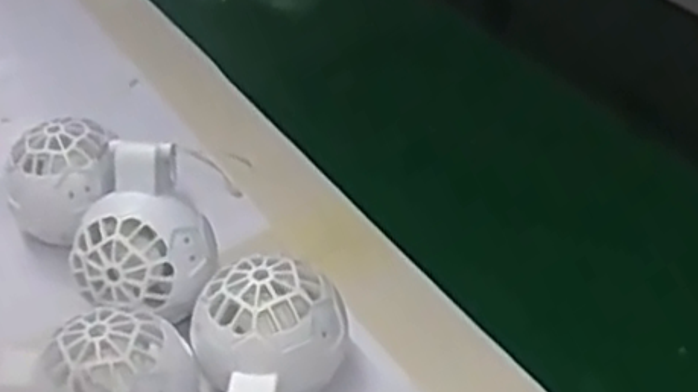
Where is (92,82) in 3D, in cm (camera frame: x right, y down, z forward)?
(-16.3, -7.2, 63.7)

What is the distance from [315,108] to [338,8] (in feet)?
0.421

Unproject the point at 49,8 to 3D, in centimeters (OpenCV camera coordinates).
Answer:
(-20.9, -13.1, 70.2)

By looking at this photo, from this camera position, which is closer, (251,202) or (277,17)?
(251,202)

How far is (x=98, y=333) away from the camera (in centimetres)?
38.0

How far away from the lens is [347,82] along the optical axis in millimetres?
1056

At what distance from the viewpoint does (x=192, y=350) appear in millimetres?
400

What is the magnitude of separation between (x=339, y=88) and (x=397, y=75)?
0.082m

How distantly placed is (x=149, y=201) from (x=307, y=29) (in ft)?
1.801

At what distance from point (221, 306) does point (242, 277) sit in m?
0.014

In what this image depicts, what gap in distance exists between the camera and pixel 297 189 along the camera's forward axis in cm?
51.5

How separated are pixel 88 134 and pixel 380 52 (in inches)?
23.86

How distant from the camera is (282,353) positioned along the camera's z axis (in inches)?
15.17

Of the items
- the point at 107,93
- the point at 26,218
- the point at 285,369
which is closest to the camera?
the point at 285,369

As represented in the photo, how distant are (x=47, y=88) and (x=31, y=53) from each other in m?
0.060

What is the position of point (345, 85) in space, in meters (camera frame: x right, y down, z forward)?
(-0.003, -0.117, 1.060)

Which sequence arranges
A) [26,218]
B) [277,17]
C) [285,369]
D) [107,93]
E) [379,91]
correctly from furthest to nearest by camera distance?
[379,91] → [277,17] → [107,93] → [26,218] → [285,369]

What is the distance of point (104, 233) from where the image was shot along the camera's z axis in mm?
422

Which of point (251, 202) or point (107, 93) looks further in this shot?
point (107, 93)

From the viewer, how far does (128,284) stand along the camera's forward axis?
41.9cm

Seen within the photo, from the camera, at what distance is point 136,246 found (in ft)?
1.371

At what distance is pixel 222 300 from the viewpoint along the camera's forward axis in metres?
0.390
